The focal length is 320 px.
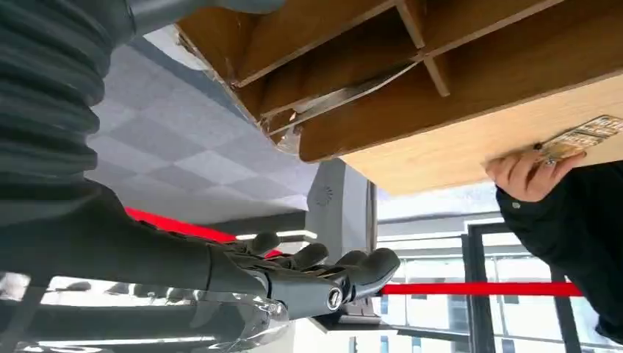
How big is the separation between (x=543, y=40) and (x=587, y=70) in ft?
0.082

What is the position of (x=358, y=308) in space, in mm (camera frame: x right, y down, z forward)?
(180, 507, 1238)

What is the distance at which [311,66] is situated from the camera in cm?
18.7

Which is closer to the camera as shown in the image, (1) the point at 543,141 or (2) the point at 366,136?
(2) the point at 366,136

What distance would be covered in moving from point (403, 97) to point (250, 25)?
0.355 feet

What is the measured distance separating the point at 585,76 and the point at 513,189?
1.365ft

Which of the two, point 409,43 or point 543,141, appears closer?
point 409,43

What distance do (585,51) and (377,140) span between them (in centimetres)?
9.3

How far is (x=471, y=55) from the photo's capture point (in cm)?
15.8

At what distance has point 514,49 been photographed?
0.145 metres

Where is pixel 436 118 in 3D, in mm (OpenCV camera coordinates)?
(61, -30, 157)

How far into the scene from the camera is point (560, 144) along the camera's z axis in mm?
430

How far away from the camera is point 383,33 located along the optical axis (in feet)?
0.529

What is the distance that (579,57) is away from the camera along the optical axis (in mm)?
126

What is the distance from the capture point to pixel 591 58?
0.404 feet

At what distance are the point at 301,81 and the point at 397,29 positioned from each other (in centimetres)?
6.0

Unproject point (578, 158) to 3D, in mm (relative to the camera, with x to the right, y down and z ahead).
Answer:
(372, -28, 439)

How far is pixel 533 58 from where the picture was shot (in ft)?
0.451

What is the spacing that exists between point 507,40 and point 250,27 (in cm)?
14.5

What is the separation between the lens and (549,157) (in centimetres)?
44.8
